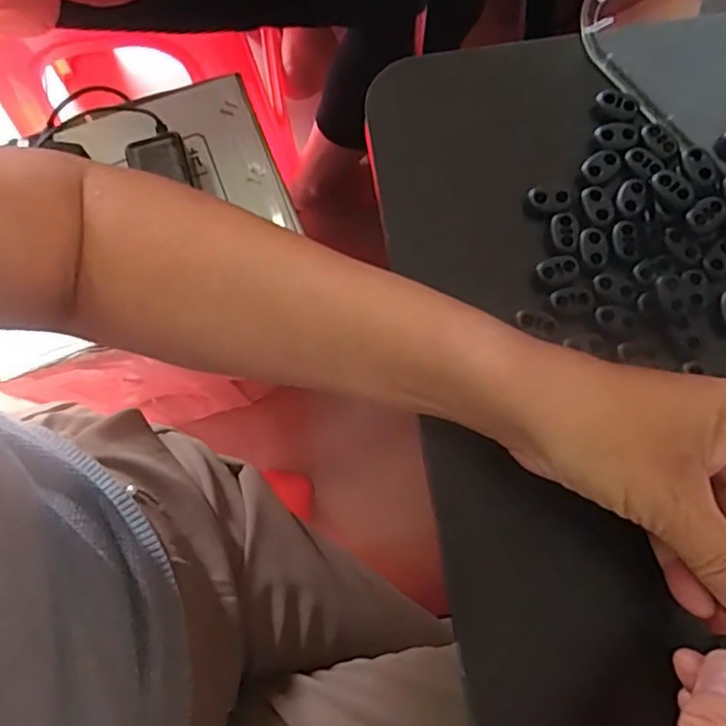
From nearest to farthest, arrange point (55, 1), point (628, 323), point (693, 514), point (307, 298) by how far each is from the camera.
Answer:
point (693, 514) → point (307, 298) → point (628, 323) → point (55, 1)

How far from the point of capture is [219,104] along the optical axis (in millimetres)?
669

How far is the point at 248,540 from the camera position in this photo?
0.449m

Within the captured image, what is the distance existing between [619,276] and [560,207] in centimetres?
4.3

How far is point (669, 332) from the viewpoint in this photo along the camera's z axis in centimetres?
30.0

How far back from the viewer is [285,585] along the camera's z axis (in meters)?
0.439

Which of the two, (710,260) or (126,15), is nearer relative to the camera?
(710,260)

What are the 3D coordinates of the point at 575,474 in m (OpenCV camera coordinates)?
(0.077, 0.040, 0.234)

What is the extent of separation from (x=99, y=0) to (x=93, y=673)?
587 mm

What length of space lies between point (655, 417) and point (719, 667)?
9.5 centimetres

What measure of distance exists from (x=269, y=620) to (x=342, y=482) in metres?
0.721

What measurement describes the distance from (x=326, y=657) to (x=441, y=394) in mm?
264

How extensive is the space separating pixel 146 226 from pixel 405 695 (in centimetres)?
31.4

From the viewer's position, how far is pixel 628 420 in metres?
0.224

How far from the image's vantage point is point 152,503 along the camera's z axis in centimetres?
40.9

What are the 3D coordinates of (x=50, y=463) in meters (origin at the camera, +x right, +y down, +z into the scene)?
(-0.154, 0.050, 0.321)

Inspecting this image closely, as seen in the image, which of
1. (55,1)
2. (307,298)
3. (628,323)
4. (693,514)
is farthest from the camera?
(55,1)

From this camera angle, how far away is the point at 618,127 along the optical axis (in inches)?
12.71

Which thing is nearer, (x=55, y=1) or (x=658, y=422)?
(x=658, y=422)

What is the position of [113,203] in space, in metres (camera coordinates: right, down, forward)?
(-0.103, -0.065, 0.266)

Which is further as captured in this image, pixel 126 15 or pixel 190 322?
pixel 126 15

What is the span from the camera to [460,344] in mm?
240

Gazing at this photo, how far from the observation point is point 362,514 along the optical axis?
1.142 metres
